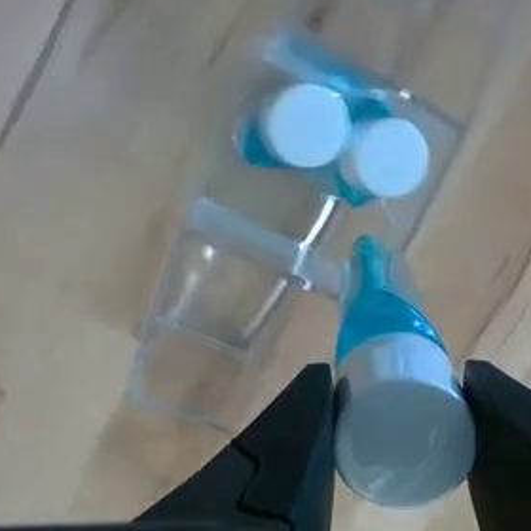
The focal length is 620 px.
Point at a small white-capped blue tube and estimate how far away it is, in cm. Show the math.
Position in the image: (404, 427)
Edges: (336, 372), (454, 372)
Span in the image = 454 - 336 = 118 px
Actual span ≈ 1.8 cm
Depth = focal length · actual span / span in the image = 620 · 1.8 / 118 = 9.5 cm
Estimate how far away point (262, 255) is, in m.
0.28
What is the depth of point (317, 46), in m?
0.26
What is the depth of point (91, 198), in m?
0.25
